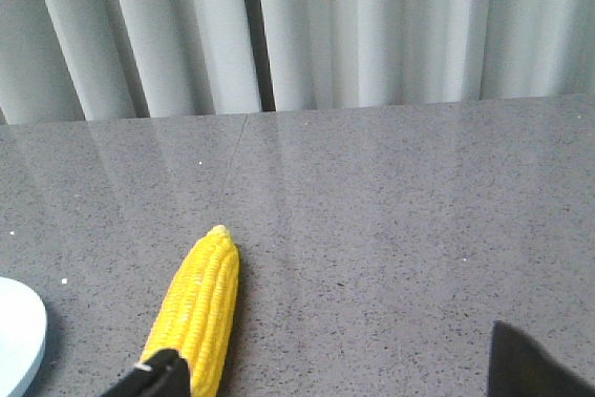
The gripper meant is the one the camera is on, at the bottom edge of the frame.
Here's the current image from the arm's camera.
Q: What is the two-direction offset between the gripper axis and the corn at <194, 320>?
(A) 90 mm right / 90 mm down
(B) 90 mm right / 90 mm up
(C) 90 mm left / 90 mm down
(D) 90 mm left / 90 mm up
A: C
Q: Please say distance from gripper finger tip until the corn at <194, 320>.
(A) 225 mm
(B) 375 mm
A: A
